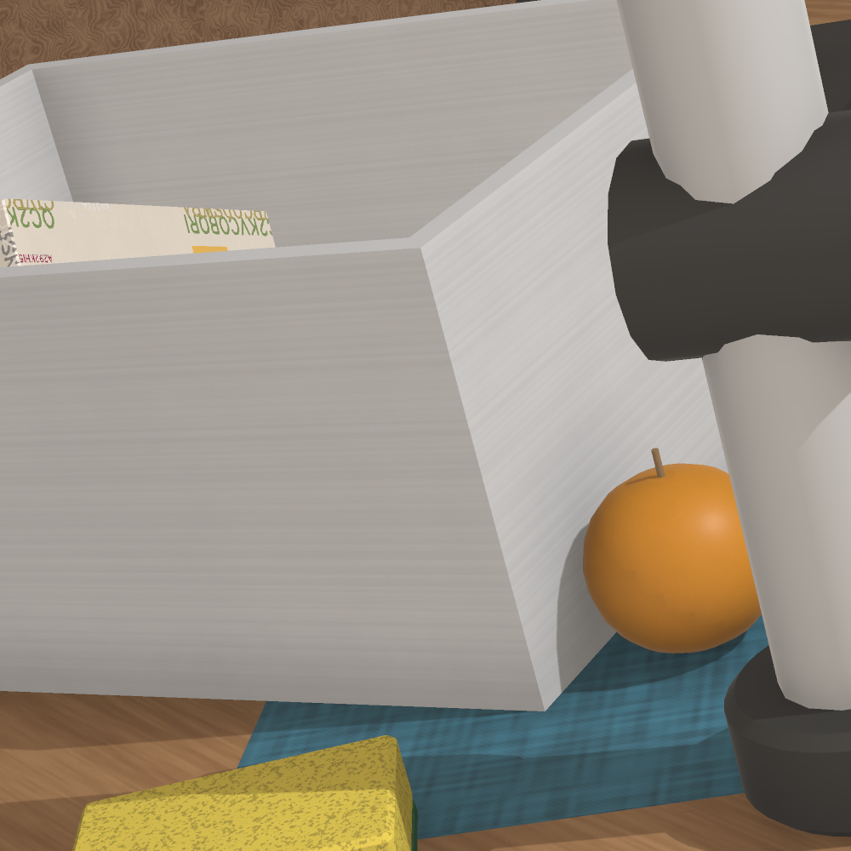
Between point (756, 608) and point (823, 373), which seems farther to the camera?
point (756, 608)

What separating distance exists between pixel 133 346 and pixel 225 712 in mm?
142

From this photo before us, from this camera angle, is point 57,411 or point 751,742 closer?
point 751,742

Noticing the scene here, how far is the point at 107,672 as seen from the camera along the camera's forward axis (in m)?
1.039

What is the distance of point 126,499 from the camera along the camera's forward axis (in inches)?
39.17

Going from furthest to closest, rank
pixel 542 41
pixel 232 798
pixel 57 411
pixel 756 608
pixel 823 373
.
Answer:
pixel 542 41
pixel 57 411
pixel 756 608
pixel 232 798
pixel 823 373

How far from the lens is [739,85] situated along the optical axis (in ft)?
2.446

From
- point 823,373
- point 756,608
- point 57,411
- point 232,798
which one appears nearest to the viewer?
point 823,373

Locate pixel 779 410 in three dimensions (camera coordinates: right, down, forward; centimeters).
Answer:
(10.0, -0.4, 78.0)

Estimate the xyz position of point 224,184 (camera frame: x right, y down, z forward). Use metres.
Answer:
(-0.094, -0.112, 1.287)

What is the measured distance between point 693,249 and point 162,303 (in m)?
0.246

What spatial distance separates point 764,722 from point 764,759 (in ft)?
0.036

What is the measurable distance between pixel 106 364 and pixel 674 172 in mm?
278

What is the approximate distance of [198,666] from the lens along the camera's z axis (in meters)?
1.014

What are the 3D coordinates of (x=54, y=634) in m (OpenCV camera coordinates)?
(-0.141, 0.079, 1.045)

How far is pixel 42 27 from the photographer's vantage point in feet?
5.653

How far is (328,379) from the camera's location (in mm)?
924

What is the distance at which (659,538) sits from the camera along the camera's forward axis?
920mm

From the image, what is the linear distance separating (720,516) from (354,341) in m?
0.136

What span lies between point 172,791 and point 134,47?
0.949 meters

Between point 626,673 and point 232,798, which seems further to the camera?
point 626,673

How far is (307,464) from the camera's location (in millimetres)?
945

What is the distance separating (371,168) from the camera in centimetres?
124.2
